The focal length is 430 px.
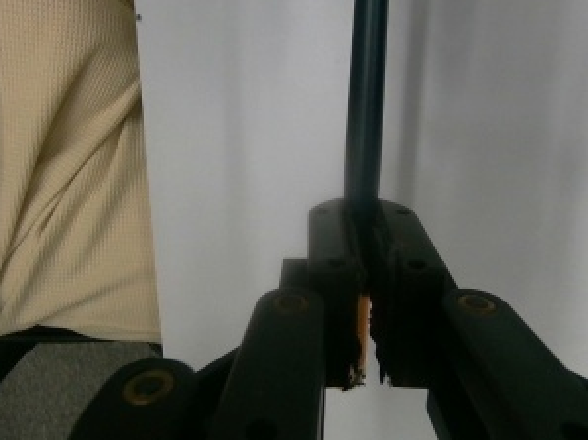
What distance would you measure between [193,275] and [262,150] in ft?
0.222

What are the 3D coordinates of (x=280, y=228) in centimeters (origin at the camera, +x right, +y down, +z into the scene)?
(-0.6, 0.4, 19.7)

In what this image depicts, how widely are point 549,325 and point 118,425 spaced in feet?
0.692

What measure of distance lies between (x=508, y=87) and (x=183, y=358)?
0.644 feet

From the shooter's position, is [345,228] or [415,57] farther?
[415,57]

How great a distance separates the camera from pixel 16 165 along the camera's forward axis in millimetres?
237

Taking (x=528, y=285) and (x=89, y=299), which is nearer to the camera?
(x=528, y=285)

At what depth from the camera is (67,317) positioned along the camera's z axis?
0.290 meters

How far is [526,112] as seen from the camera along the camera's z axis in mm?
181

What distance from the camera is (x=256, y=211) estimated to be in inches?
7.72

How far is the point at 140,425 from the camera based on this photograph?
53mm

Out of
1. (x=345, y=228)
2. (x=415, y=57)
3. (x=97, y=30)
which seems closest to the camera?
(x=345, y=228)

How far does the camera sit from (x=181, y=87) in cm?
18.5

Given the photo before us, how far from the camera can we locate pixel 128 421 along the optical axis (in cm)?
5.4

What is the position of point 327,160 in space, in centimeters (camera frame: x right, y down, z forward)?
(1.5, -2.7, 19.0)

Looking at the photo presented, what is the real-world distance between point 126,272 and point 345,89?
180mm

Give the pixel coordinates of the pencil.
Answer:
(366, 91)

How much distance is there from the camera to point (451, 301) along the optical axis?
70 millimetres
